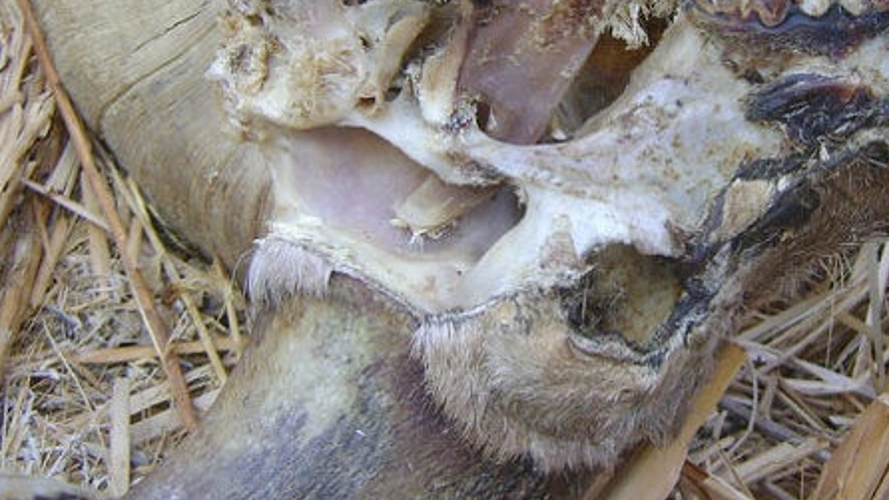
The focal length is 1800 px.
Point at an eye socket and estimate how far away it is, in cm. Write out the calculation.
Location: (628, 297)
Edge pixels: (569, 311), (686, 285)
Size in pixels = sqrt((686 - 569)^2 + (311 - 285)^2) = 120 px
Actual size ≈ 3.0 cm
Depth = focal length * actual size / size in pixels = 1800 * 3.0 / 120 = 45.0 cm
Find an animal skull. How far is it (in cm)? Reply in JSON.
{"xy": [696, 38], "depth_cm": 45.2}
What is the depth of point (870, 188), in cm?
46.2
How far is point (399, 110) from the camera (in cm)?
45.8
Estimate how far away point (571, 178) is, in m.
0.441
